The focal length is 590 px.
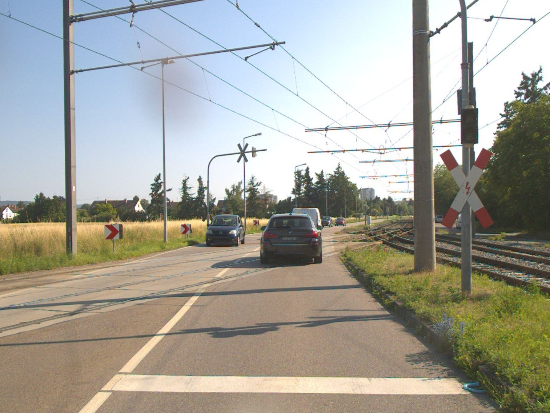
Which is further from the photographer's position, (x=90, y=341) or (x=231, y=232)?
(x=231, y=232)

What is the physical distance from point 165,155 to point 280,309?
20.9 m

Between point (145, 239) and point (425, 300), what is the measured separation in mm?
20936

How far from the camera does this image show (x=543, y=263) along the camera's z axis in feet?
59.6

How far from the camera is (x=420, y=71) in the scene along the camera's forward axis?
42.8 feet

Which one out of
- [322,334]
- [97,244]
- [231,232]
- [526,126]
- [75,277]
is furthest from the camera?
[526,126]

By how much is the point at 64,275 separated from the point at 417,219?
8749 mm

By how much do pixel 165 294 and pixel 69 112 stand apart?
10531 mm

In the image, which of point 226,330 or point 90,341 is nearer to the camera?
point 90,341

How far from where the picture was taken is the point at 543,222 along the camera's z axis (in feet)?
146

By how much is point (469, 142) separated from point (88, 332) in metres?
36.0

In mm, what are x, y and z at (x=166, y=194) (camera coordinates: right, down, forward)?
(-5356, -574, 28904)

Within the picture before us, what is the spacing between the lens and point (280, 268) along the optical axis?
50.7 feet

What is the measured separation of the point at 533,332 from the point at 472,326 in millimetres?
683

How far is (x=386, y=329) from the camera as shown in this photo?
7.57m

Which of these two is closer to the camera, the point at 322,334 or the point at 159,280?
the point at 322,334

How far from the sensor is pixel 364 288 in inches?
464

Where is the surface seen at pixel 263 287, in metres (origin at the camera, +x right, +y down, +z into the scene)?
(-0.23, 1.51, 11.58)

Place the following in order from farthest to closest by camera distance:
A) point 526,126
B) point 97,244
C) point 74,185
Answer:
point 526,126 > point 97,244 > point 74,185

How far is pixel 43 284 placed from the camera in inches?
493

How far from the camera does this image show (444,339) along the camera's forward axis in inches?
257

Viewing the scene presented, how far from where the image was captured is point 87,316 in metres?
8.17

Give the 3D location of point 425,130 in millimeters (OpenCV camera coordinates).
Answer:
(3322, -1595, 12985)
